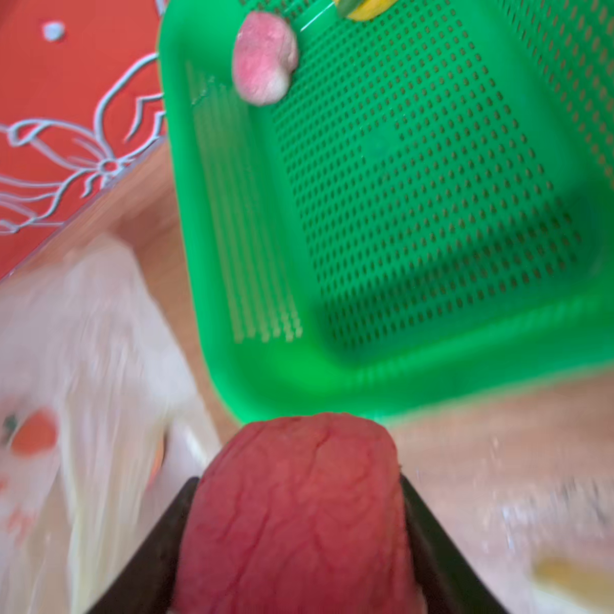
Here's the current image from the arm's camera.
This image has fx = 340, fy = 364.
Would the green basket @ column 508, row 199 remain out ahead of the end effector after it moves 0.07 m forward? yep
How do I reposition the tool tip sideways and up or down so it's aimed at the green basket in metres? right by 0.136 m; up by 0.042 m
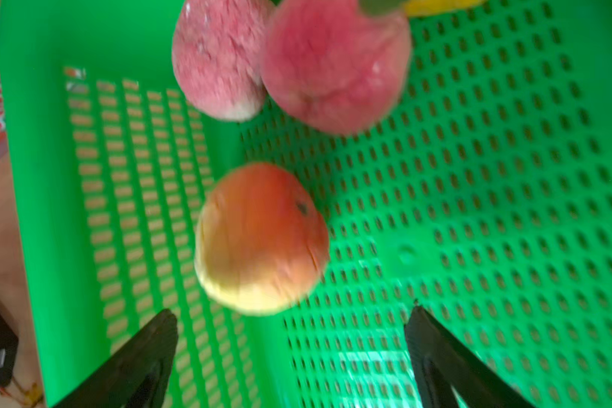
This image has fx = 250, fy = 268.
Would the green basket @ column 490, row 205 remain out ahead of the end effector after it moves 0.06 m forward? nope
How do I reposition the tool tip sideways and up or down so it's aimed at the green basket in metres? right by 0.091 m; up by 0.025 m
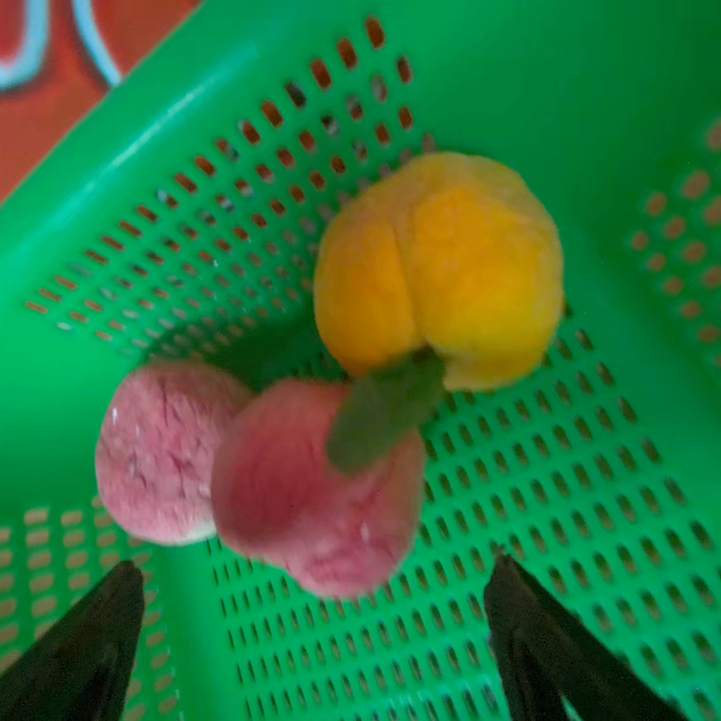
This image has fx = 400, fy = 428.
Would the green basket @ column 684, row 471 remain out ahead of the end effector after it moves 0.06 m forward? nope
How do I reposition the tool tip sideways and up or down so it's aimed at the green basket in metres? right by 0.103 m; up by 0.009 m
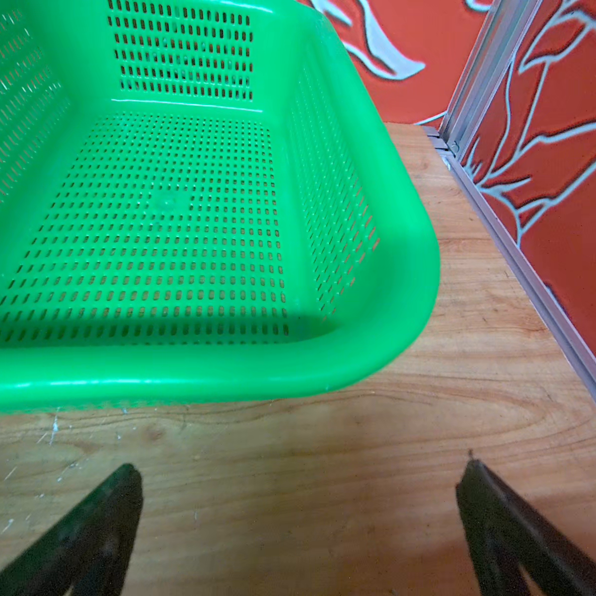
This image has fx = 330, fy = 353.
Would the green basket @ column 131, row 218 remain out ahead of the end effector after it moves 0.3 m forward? nope
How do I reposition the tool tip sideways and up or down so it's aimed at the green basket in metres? left by 0.127 m; up by 0.023 m
